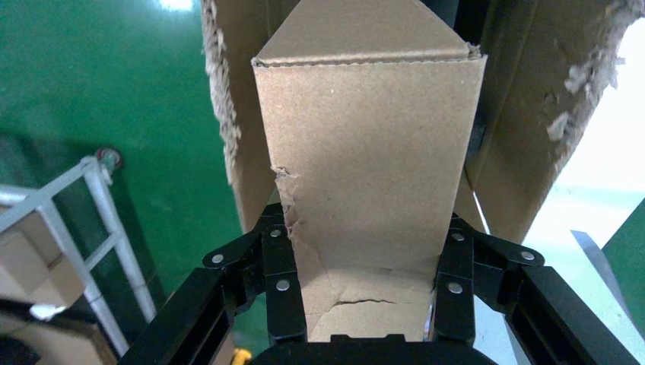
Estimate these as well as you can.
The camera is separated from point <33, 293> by 42.5 in.
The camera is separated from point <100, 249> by 53.8 in.
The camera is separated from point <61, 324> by 52.1 in.
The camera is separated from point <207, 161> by 51.6 in.
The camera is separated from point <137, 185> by 57.1 in.
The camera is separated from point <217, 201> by 55.7 in.
